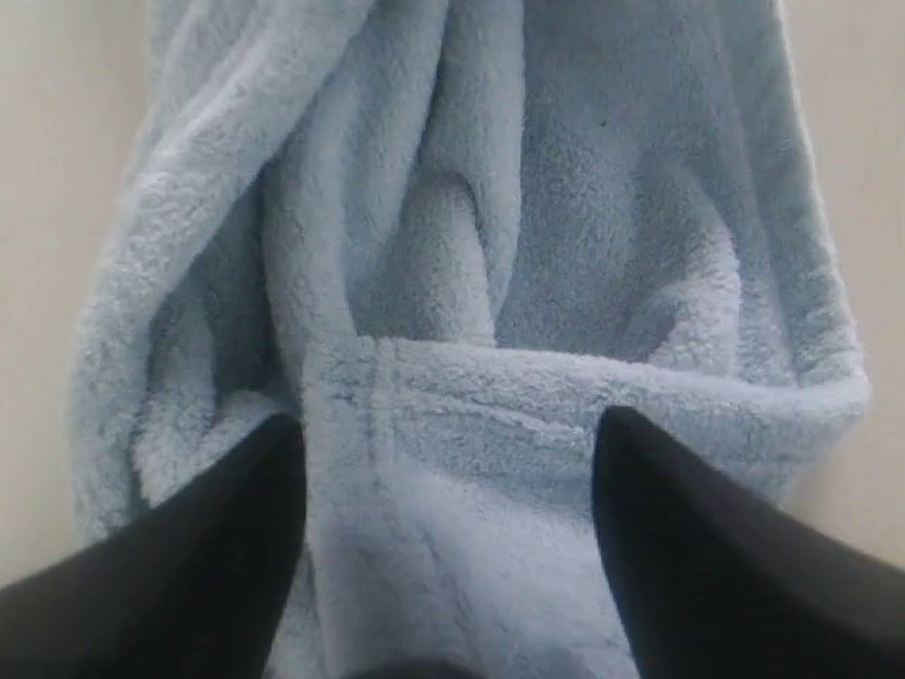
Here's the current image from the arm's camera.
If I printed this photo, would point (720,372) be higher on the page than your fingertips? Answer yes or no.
Yes.

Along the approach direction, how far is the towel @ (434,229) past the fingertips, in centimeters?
Around 8.4 centimeters forward.

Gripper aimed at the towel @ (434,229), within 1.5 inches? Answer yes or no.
Yes

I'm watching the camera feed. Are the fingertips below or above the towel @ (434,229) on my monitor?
The fingertips appear below the towel @ (434,229) in the shot.

